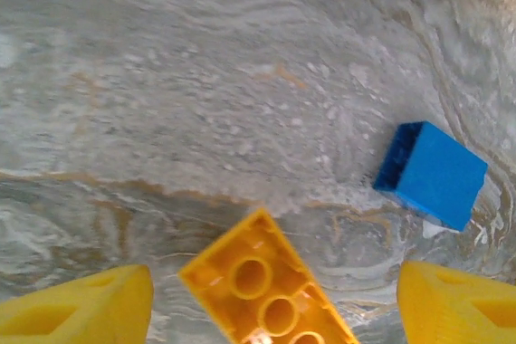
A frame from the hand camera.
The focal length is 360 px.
Operator: To stop the yellow lego at (x=252, y=281) from being pushed sideways into the blue lego at (x=435, y=176), which side of the yellow lego at (x=252, y=281) should a stopper go on, right or left, as the camera sees it?
1: left 2: right
Robot: 2
Operator: If a marble started at the blue lego at (x=435, y=176) and rolled straight toward the right edge of the photo, would it cross the photo's centre line?
1: yes 2: no
Robot: 2
